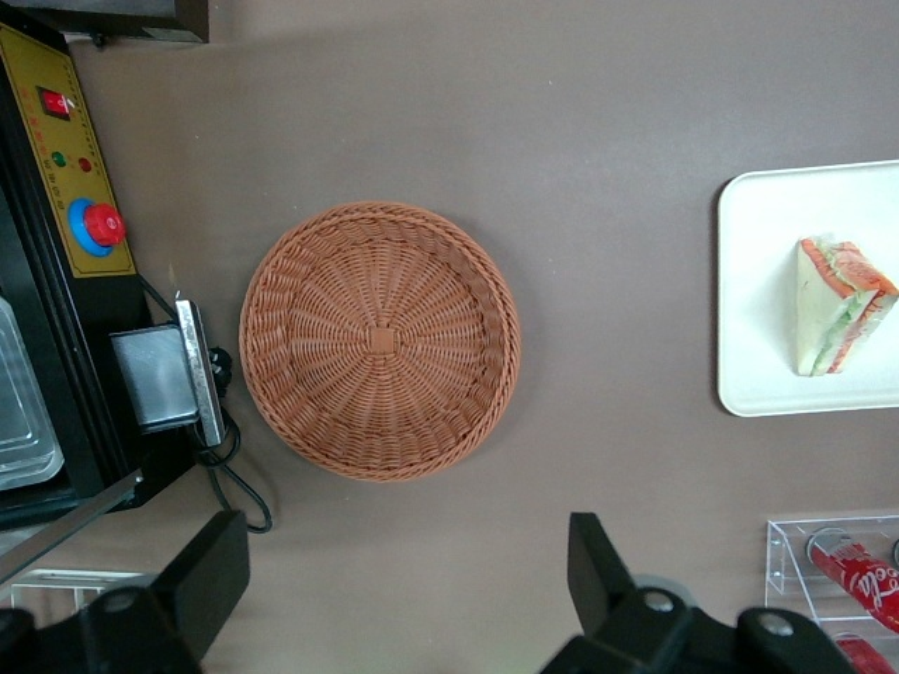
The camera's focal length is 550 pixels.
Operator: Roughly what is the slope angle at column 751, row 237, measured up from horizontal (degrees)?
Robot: 1°
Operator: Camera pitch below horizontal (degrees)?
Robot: 80°
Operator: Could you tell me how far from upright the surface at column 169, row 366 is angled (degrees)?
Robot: 74°
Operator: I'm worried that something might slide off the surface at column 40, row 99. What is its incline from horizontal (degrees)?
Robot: 86°
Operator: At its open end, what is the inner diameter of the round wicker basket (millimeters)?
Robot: 273 millimetres
